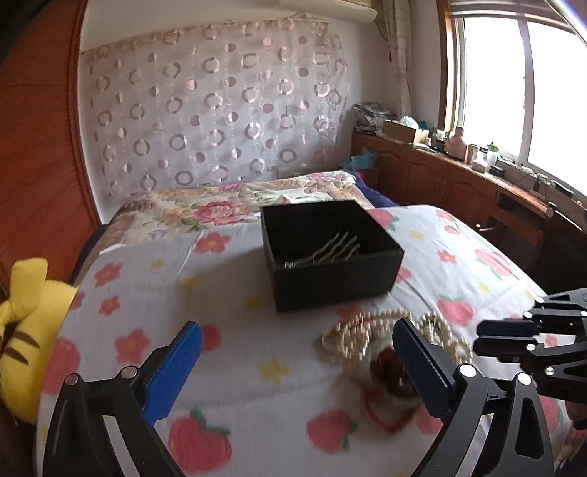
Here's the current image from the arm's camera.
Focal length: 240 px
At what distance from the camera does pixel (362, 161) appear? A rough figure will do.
71 inches or so.
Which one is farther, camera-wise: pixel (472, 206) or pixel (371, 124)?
Looks like pixel (371, 124).
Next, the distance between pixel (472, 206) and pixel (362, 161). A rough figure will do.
About 38 inches, straight-line.
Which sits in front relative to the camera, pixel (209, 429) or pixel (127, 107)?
I'd say pixel (209, 429).
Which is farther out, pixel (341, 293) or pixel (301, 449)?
Pixel (341, 293) is deeper.
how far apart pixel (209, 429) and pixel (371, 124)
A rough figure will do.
That's roughly 89 inches.
